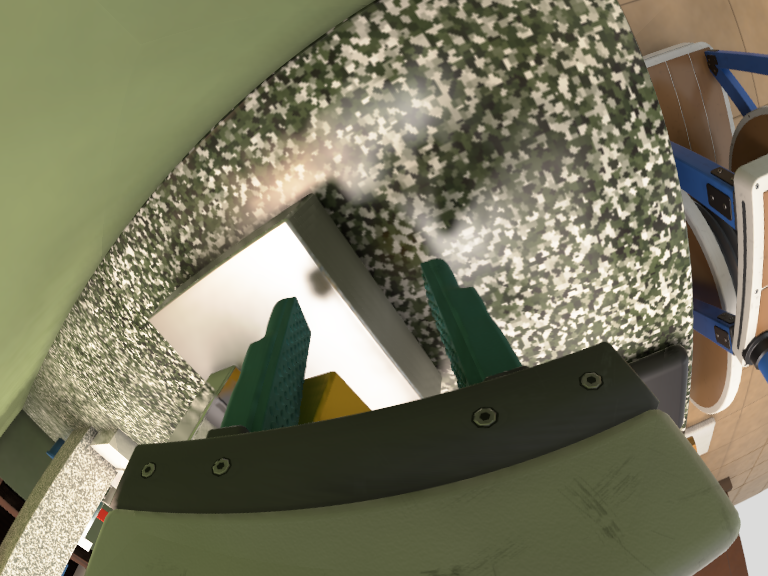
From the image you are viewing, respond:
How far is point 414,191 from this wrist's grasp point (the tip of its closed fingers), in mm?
56

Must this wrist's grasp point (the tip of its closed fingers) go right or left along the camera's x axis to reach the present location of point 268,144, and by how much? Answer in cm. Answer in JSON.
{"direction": "left", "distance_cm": 4.8}

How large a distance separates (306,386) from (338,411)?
17 millimetres

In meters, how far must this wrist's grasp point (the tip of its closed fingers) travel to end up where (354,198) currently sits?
0.05

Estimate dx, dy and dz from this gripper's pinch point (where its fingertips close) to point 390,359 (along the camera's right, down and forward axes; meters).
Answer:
(0.012, 0.031, 0.026)

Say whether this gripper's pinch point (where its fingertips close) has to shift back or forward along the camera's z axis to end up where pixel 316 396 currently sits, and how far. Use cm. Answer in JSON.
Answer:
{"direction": "back", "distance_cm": 3.2}

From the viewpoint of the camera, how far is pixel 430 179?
159 millimetres

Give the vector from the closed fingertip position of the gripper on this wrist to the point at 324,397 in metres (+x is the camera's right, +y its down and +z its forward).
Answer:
(-0.011, 0.033, -0.034)

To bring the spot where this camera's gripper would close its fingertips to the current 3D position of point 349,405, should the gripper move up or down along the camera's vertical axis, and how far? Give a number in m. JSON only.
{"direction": "down", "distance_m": 0.038}

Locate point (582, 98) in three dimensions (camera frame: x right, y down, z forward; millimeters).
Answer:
(85, -81, 123)

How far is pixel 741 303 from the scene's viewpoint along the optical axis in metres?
0.25

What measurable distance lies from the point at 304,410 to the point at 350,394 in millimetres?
20

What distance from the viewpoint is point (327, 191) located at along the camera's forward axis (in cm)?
17.1

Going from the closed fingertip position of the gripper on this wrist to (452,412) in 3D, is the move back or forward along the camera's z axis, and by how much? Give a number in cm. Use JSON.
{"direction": "back", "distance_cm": 9.3}

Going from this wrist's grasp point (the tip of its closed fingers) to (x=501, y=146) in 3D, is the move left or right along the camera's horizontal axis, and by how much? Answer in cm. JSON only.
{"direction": "right", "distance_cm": 6.0}

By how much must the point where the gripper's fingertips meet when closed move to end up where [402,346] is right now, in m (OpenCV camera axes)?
(0.019, 0.027, 0.041)

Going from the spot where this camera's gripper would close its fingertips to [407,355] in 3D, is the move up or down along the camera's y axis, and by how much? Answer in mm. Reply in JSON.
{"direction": "down", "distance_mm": 32}

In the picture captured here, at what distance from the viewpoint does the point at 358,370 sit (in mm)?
187

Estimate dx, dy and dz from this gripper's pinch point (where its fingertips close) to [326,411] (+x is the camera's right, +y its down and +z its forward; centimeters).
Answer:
(-1.0, 3.7, -3.7)

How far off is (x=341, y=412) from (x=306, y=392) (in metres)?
0.01
